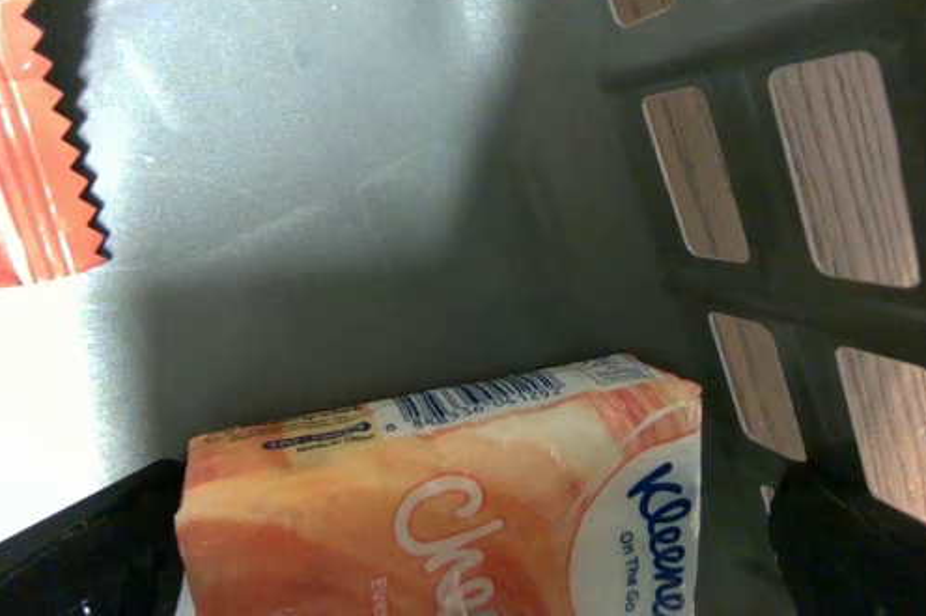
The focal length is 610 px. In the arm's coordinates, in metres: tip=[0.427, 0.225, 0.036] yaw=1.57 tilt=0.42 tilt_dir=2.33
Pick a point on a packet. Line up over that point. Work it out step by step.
Packet: pixel (482, 497)
Going straight down, the gripper lands at: (475, 495)
Offset right in the picture ≈ -0.003 m
Offset up in the picture ≈ 0.008 m
Picture right, in the arm's axes = (cos(yaw), sin(yaw)) = (cos(1.57), sin(1.57)) = (0.001, 1.000)
Picture up, in the arm's axes = (-sin(yaw), cos(yaw)) = (-1.000, 0.001)
Move = offset right × picture right + offset up × picture up = -0.003 × (0.001, 1.000) + 0.008 × (-1.000, 0.001) = (-0.008, -0.003) m
New position = tip + move = (0.427, 0.225) + (-0.008, -0.003) = (0.419, 0.222) m
Distance to move = √((-0.008)² + (-0.003)²) = 0.009 m
Already lined up (within 0.02 m)? 0.009 < 0.02, so yes
